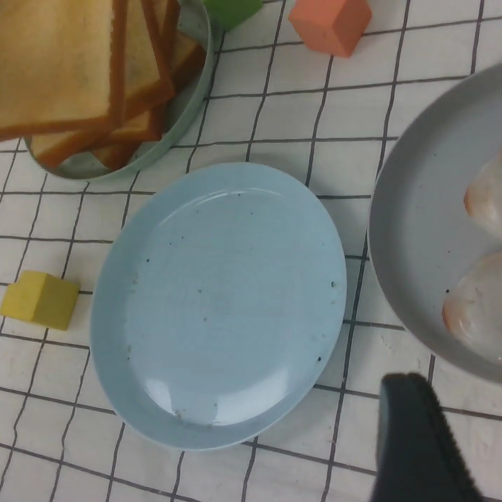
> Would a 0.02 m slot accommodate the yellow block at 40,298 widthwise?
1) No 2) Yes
1
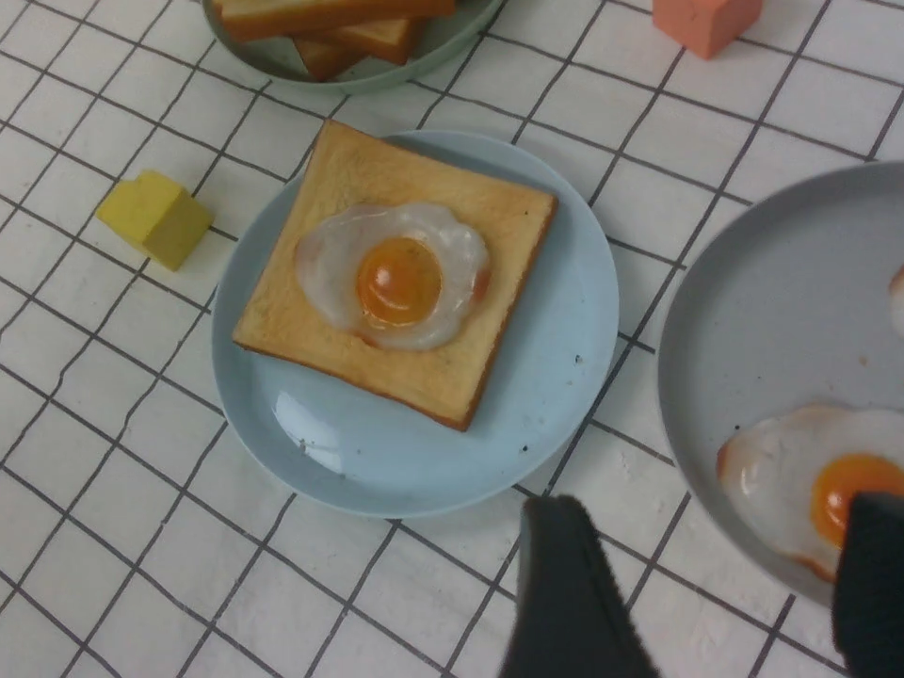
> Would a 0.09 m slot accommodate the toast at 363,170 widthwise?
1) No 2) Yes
1
